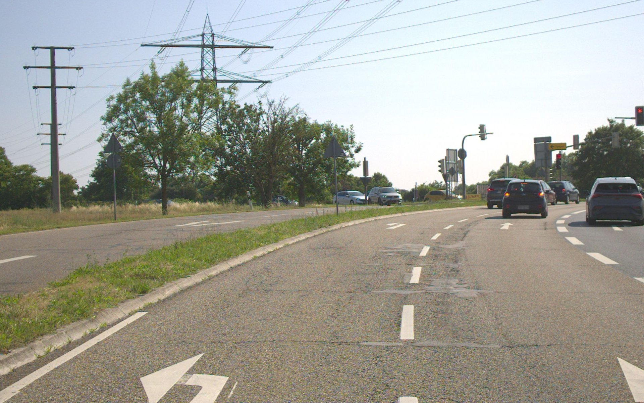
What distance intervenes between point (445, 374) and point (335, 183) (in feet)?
205

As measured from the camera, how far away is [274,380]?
8.77 meters

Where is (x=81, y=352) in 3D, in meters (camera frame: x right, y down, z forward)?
(-2.12, 1.36, 10.21)

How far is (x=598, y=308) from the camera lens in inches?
544

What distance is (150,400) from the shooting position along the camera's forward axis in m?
8.07

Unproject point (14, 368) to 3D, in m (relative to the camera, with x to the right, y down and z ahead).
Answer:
(-2.42, 1.35, 9.12)

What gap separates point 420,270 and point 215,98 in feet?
123

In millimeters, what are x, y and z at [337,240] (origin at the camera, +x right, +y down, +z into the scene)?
(430, 1049, 28301)

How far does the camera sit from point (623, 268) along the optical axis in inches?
776

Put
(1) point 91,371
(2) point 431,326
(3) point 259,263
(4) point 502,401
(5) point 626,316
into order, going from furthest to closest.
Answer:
1. (3) point 259,263
2. (5) point 626,316
3. (2) point 431,326
4. (1) point 91,371
5. (4) point 502,401

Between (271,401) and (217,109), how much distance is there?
157 ft

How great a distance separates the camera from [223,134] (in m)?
54.5

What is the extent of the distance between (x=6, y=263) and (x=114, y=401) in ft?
44.8

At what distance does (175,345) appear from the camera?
10696mm

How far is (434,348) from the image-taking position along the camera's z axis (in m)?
10.4

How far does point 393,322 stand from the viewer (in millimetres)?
12418

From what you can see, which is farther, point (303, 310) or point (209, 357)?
point (303, 310)

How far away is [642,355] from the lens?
10104mm

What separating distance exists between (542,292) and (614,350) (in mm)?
5320

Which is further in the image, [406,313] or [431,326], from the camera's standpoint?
[406,313]

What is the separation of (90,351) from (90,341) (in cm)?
63

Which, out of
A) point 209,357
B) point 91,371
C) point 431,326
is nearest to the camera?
point 91,371

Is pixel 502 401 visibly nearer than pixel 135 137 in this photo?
Yes
